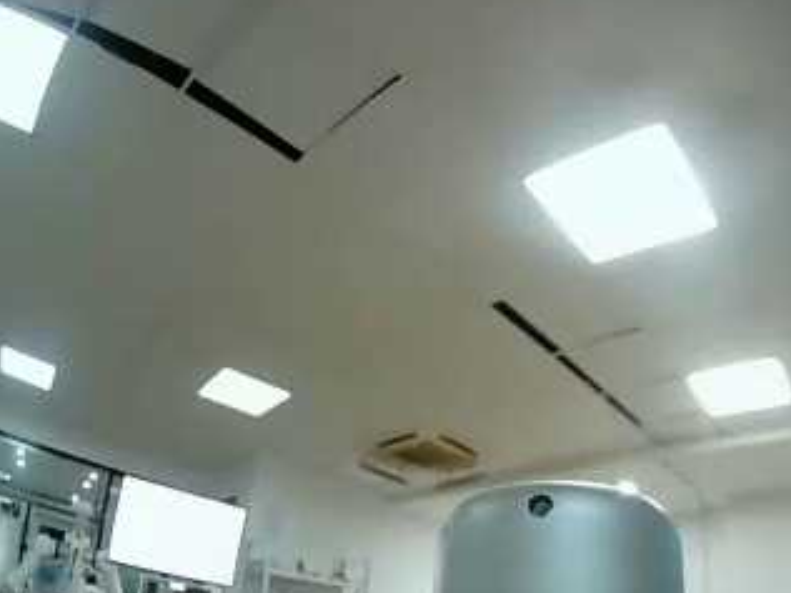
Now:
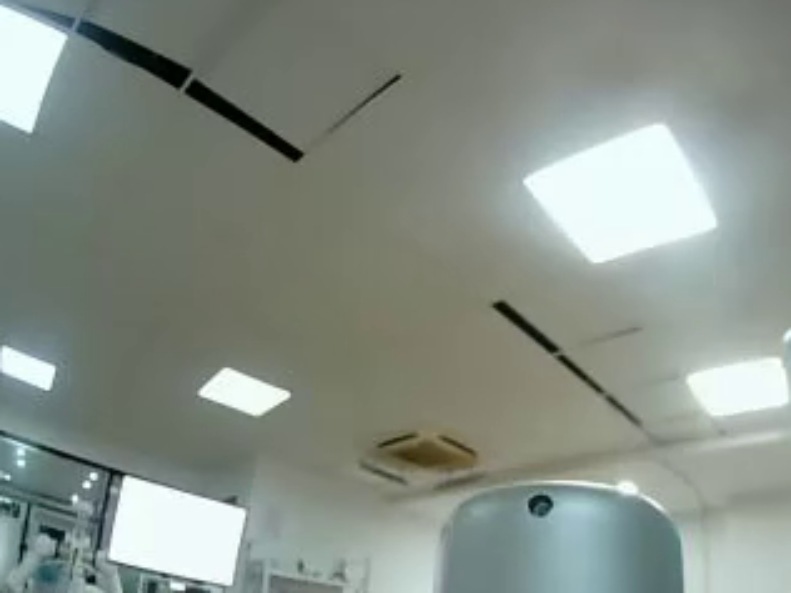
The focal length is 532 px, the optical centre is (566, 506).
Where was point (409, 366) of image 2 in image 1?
[409, 366]
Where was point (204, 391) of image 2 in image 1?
[203, 391]
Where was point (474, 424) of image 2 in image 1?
[474, 424]
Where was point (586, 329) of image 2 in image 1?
[586, 329]
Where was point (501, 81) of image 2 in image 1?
[501, 81]
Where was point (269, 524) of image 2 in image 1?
[269, 524]
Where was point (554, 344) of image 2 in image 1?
[554, 344]
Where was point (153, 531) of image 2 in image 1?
[153, 531]
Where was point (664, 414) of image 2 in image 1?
[664, 414]
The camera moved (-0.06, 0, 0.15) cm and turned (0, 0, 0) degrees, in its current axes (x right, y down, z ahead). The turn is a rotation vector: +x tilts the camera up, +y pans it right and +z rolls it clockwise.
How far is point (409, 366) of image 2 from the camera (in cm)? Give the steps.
Same point in image 1: (409, 366)
Lens distortion: too large to triangulate
Depth ≈ 318.3 cm
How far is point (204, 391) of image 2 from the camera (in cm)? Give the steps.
Same point in image 1: (203, 391)
Lens distortion: too large to triangulate
Depth ≈ 319.2 cm
